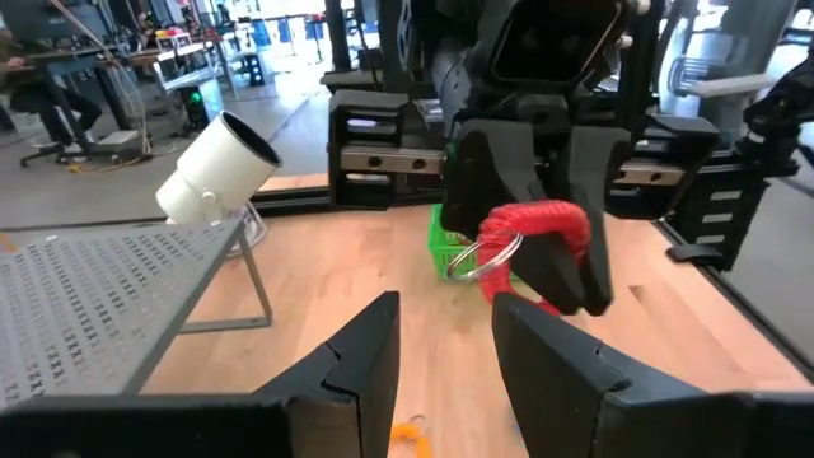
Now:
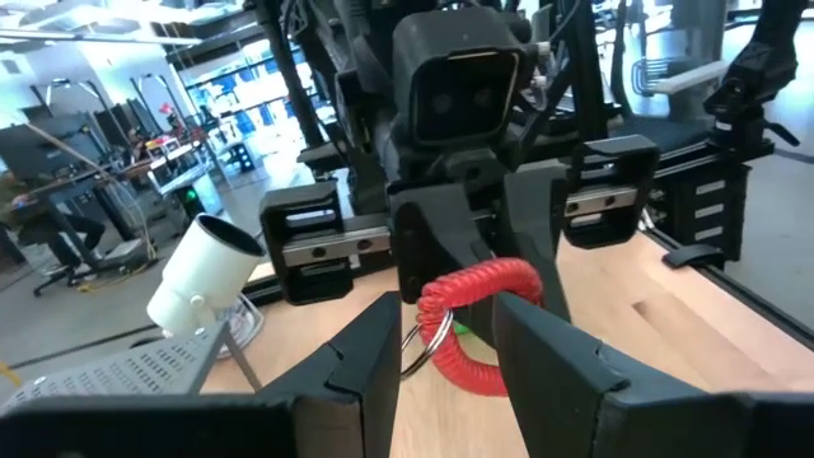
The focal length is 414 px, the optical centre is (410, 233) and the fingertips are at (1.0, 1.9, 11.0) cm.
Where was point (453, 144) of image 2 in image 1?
[528, 85]
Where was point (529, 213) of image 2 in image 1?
[587, 167]
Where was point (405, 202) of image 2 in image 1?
[473, 131]
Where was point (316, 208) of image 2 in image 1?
[380, 117]
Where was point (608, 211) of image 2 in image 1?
[648, 187]
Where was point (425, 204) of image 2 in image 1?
[492, 136]
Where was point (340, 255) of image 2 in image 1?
[393, 169]
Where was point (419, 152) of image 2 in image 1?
[492, 85]
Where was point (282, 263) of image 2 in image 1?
[338, 165]
